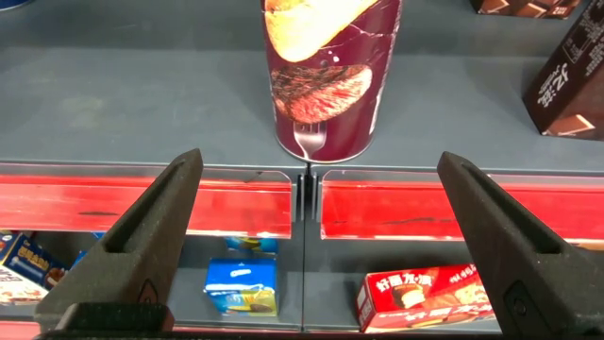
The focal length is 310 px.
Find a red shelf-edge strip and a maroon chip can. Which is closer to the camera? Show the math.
Red shelf-edge strip: pixel (382, 211), depth ≈ 19.2 cm
Maroon chip can: pixel (330, 37), depth ≈ 13.3 cm
Depths: 13.3 < 19.2
Closer to the camera: maroon chip can
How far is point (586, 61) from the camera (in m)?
0.176
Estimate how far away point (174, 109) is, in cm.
22.8
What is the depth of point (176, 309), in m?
0.517
